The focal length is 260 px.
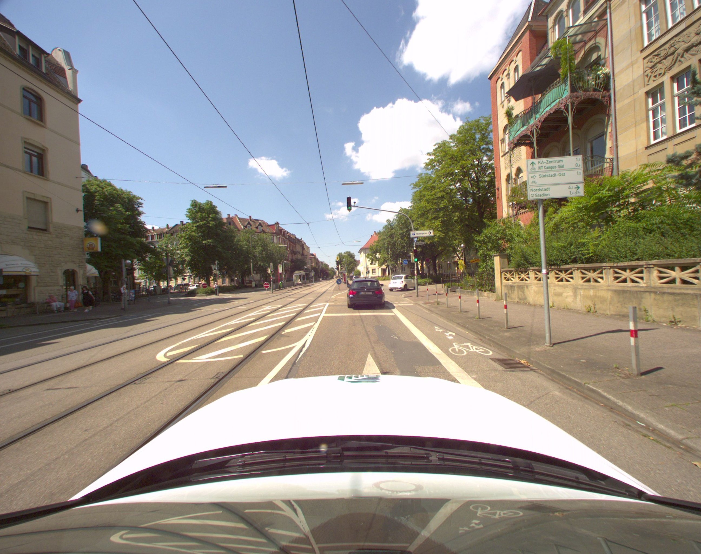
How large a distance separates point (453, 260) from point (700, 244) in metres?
63.5

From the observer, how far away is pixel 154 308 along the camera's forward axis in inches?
737

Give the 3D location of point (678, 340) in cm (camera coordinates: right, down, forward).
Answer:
(562, 112, 456)

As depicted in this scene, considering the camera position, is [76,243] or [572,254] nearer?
[572,254]

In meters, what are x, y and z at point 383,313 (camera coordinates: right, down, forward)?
(1.10, 1.49, 10.37)

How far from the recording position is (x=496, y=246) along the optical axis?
41.6 feet

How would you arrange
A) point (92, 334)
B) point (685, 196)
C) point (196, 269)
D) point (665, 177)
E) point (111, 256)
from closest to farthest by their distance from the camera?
point (665, 177) < point (685, 196) < point (92, 334) < point (111, 256) < point (196, 269)

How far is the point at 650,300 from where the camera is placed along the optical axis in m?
6.02

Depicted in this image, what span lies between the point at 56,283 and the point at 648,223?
2972 centimetres

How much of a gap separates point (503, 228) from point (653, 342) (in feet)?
26.6

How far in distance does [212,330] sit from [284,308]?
5210 millimetres

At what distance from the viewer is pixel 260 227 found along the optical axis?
78.7 metres

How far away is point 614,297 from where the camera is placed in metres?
6.80

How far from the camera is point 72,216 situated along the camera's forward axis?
18727 millimetres

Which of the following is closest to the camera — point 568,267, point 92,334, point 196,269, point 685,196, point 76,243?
point 685,196

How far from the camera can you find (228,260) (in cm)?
3815

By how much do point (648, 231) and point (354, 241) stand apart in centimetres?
4546

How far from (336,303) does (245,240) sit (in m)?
47.9

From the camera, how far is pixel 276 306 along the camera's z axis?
14.5 m

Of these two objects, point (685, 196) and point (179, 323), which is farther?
point (179, 323)

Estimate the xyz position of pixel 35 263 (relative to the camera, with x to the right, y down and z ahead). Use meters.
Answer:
(-19.87, -0.77, 16.30)

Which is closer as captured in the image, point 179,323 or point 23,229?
point 179,323

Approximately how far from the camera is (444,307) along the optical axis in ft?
35.5
